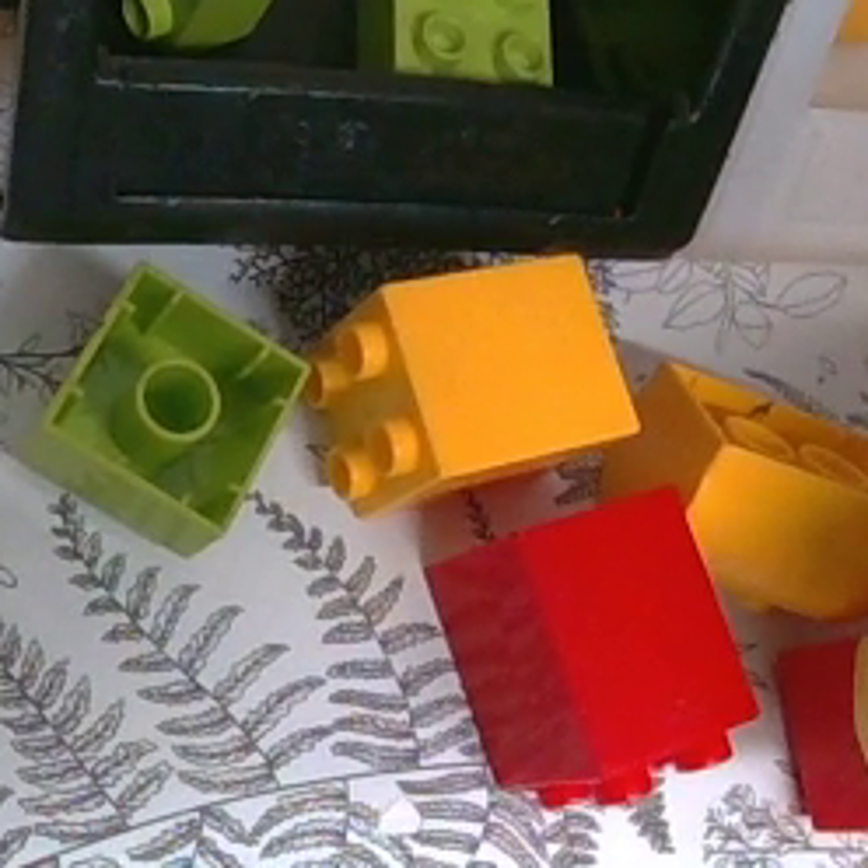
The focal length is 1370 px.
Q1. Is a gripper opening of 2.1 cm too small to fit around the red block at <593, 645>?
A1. Yes

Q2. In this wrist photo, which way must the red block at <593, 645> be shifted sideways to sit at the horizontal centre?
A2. left

